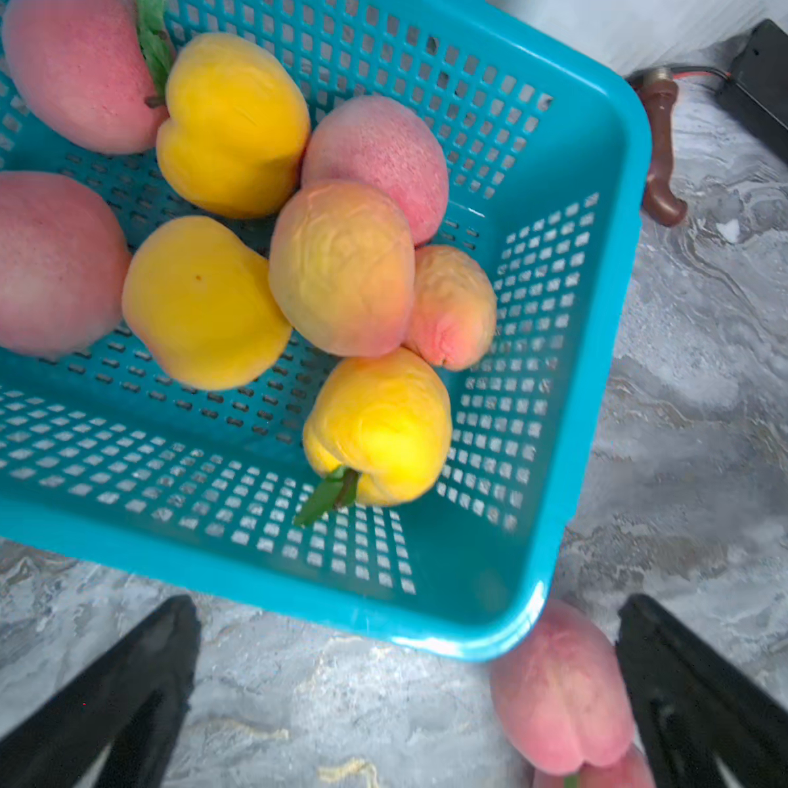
The gripper needs to line up with the teal basket at (x=627, y=205); what side-to-side move does that take?
Options: right: 4 inches | left: 4 inches
Answer: right: 4 inches
Along the viewing direction, how far away is the teal basket at (x=627, y=205)?
Options: 13 inches | 8 inches
Answer: 8 inches
The teal basket at (x=627, y=205): does the gripper go up or down in its camera picture to point straight at it?
Options: down | up
Answer: up
